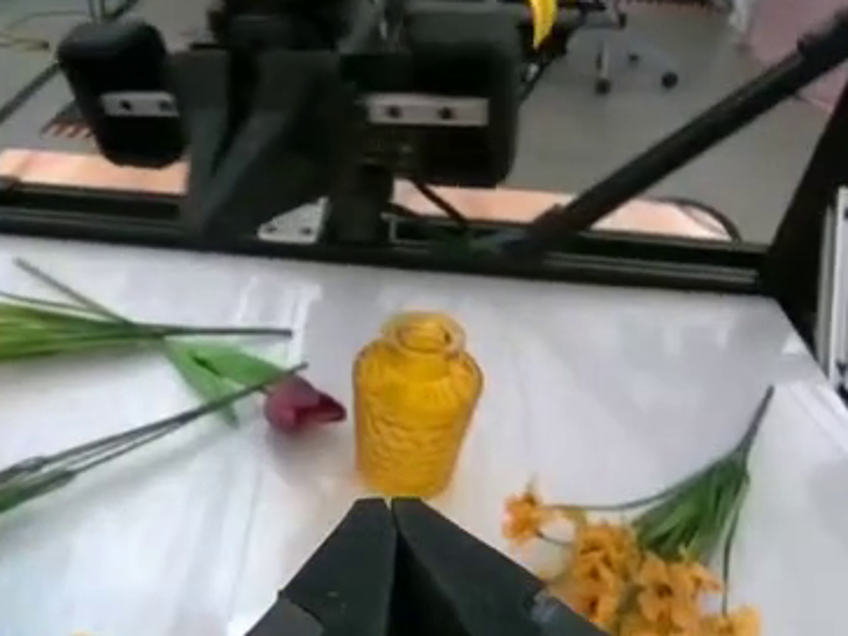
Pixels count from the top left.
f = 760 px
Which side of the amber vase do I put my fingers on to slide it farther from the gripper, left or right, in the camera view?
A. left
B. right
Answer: A
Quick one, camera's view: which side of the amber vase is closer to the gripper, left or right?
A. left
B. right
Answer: A
